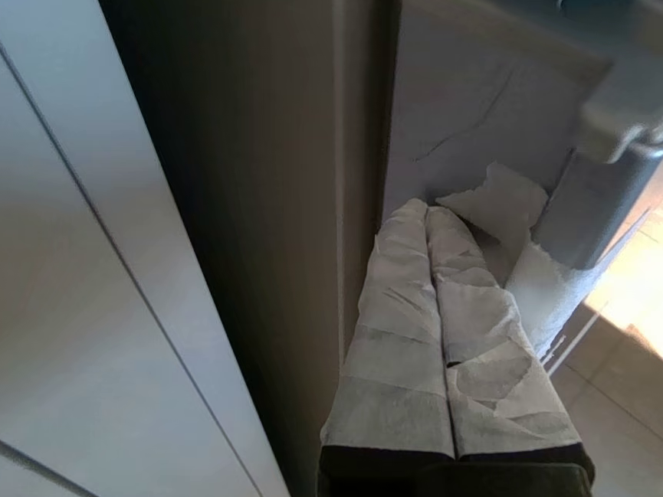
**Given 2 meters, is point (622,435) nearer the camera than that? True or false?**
True

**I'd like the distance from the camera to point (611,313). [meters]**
It's about 1.300 meters away.

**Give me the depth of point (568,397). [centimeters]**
Around 116.5 centimeters.

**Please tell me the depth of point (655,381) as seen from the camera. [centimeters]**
It's 117.1 centimeters away.

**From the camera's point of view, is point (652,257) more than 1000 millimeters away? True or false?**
True

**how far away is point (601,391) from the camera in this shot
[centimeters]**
Around 116.9 centimeters.

